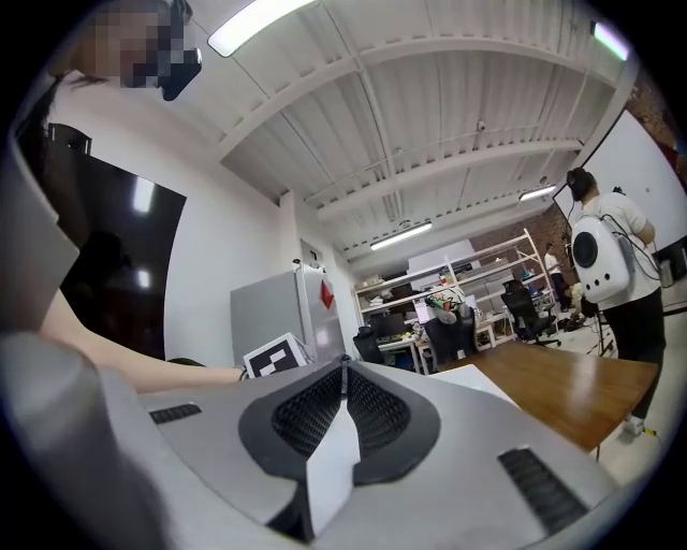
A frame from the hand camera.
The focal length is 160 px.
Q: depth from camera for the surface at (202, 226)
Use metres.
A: Its depth is about 0.877 metres.
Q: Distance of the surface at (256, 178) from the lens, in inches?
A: 63.8 inches or so.
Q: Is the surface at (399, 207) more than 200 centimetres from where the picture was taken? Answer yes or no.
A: yes
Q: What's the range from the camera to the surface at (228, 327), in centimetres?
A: 87.4 centimetres or so.
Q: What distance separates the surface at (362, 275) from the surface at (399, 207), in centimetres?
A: Just about 210.4 centimetres.
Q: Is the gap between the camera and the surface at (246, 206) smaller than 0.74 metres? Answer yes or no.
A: no
